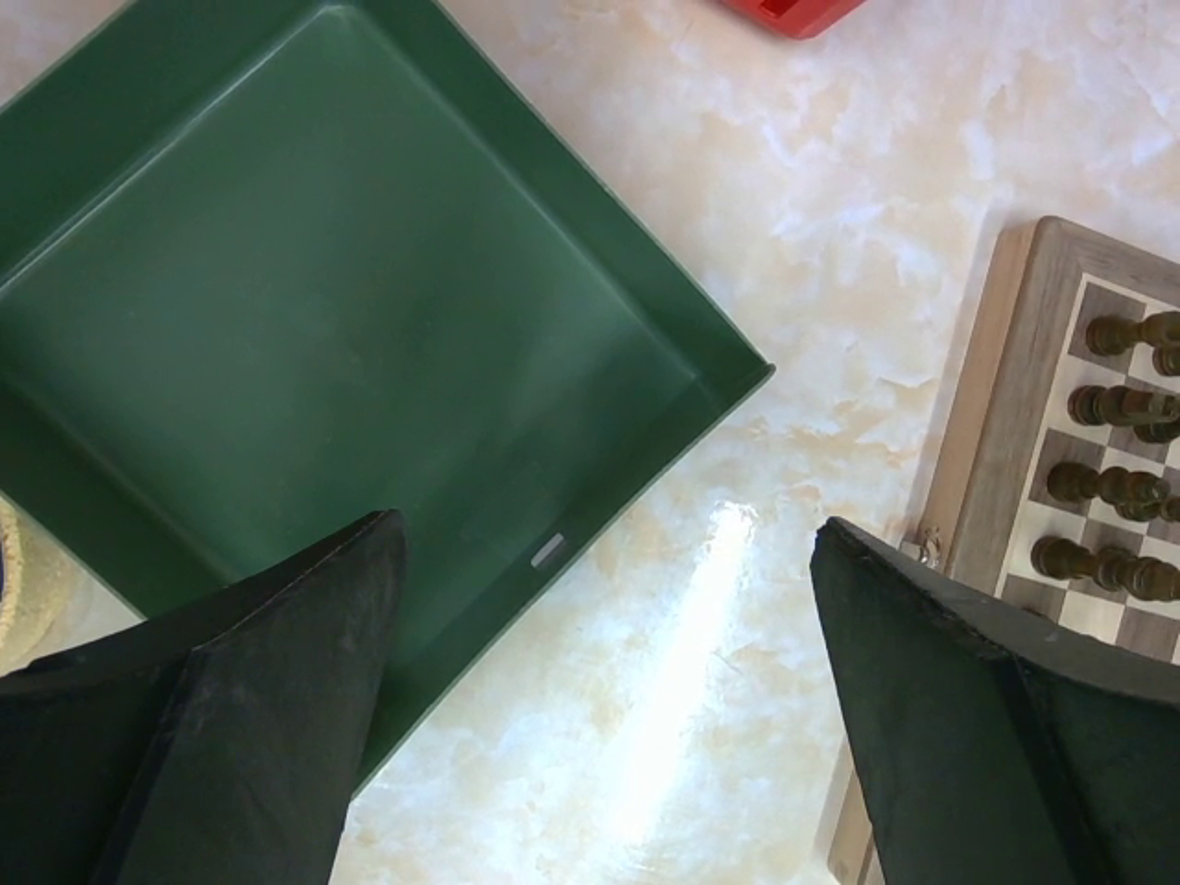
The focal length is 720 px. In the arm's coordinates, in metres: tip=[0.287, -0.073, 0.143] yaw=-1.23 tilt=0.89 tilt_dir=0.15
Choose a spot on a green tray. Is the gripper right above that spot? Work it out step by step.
Green tray: at (318, 286)
Where the gripper would land: (531, 493)
Gap right in the picture ≈ -0.076 m
Gap up in the picture ≈ 0.075 m
Picture right, in the arm's axes = (cos(yaw), sin(yaw)) = (cos(-1.23), sin(-1.23)) = (0.334, -0.942)
Picture up, in the arm's axes = (-sin(yaw), cos(yaw)) = (0.942, 0.334)
Move = gap right × picture right + gap up × picture up = -0.076 × (0.334, -0.942) + 0.075 × (0.942, 0.334) = (0.045, 0.097) m
New position = tip + move = (0.287, -0.073) + (0.045, 0.097) = (0.332, 0.024) m
Distance to move = √(0.045² + 0.097²) = 0.107 m
Lined up (within 0.02 m)? 0.107 ≥ 0.02, so no
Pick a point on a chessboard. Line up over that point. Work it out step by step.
Chessboard: at (1059, 275)
Where the gripper would land: (531, 493)
Gap right in the picture ≈ 0.210 m
Gap up in the picture ≈ 0.086 m
Picture right, in the arm's axes = (cos(yaw), sin(yaw)) = (cos(-1.23), sin(-1.23)) = (0.334, -0.942)
Picture up, in the arm's axes = (-sin(yaw), cos(yaw)) = (0.942, 0.334)
Move = gap right × picture right + gap up × picture up = 0.210 × (0.334, -0.942) + 0.086 × (0.942, 0.334) = (0.151, -0.169) m
New position = tip + move = (0.287, -0.073) + (0.151, -0.169) = (0.438, -0.242) m
Distance to move = √(0.151² + (-0.169)²) = 0.227 m
Lined up to begin with (within 0.02 m)? 0.227 ≥ 0.02, so no
